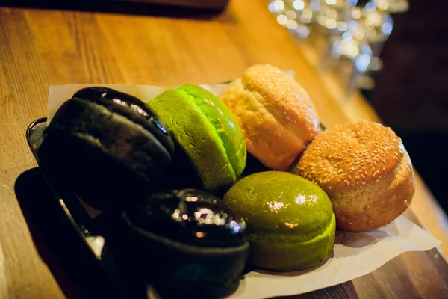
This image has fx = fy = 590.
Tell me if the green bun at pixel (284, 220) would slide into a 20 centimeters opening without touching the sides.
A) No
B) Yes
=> B
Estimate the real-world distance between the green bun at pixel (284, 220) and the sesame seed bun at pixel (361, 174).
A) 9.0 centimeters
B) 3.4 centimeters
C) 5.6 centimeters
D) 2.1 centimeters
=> A
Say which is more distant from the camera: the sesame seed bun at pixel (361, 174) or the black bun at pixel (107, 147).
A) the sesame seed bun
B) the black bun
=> A
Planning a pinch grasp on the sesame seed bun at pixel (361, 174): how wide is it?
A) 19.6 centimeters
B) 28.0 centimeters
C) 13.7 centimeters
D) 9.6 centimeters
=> D
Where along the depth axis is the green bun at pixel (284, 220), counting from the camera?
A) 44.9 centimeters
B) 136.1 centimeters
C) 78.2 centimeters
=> A
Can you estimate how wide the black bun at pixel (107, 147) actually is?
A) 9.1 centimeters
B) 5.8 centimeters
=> A
